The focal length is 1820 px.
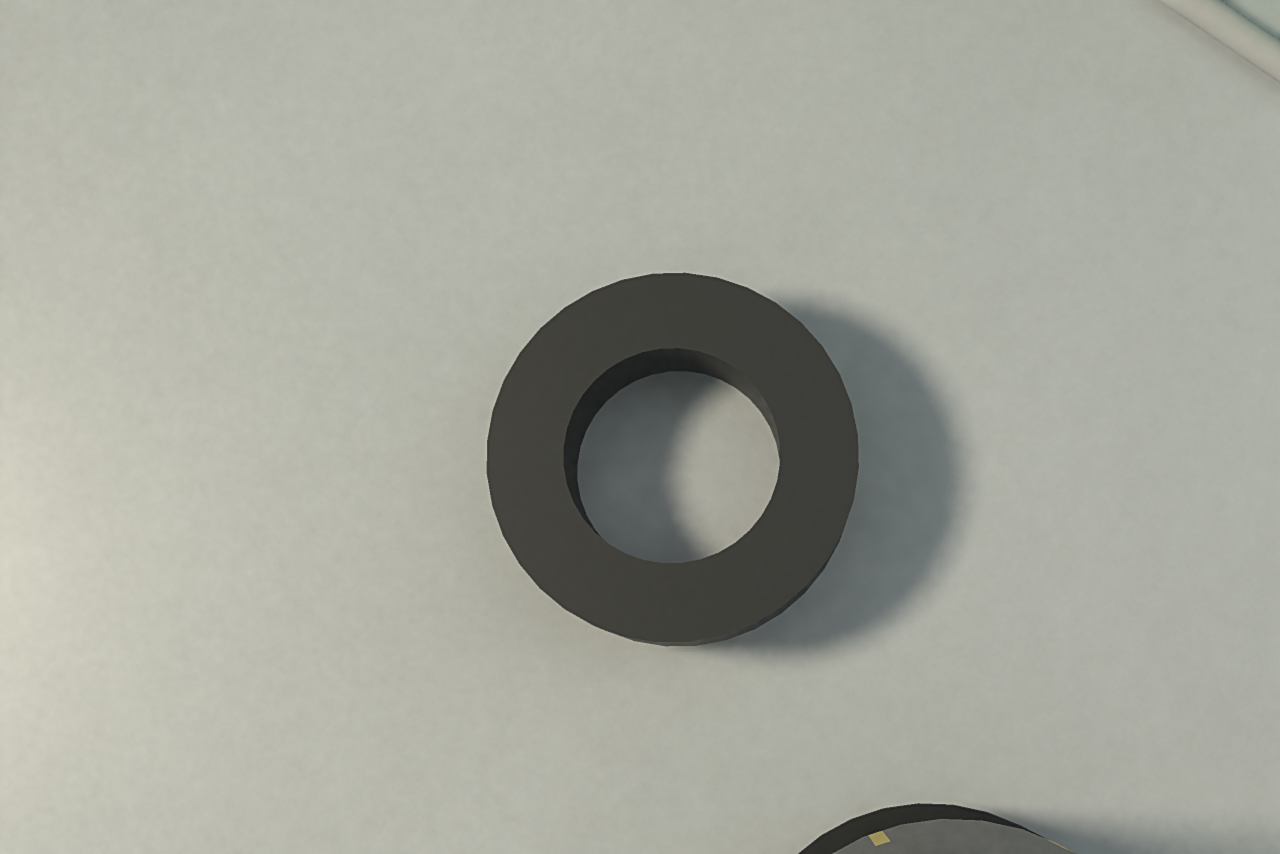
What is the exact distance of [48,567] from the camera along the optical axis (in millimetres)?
291

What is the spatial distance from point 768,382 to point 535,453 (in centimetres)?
3.6

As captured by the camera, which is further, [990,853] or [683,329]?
[683,329]

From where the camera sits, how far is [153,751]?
0.937ft

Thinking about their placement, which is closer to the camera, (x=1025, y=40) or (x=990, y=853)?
(x=990, y=853)

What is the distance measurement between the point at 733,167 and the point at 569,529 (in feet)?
0.222

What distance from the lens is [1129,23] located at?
29.1 centimetres

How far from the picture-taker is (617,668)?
282 mm

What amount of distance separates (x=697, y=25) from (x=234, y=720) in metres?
0.134

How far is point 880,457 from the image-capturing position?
284mm

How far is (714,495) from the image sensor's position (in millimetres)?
285

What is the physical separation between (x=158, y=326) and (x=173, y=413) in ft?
0.048

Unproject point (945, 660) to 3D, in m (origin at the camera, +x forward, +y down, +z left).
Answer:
(0.278, 0.036, -0.047)

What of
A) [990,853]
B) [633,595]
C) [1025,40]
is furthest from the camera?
[1025,40]

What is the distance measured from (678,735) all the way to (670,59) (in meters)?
0.109

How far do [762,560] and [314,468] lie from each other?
7.6 centimetres

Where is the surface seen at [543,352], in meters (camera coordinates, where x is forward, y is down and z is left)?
(0.271, -0.011, 0.014)

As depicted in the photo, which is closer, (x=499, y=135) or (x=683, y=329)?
(x=683, y=329)

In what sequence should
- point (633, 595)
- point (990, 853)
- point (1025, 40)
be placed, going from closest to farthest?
point (990, 853) < point (633, 595) < point (1025, 40)

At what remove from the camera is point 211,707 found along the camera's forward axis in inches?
11.26

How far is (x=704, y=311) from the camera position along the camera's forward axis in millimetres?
270

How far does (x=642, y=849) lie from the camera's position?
278 mm

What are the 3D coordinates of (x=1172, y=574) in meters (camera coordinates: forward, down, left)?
(0.278, 0.023, -0.081)
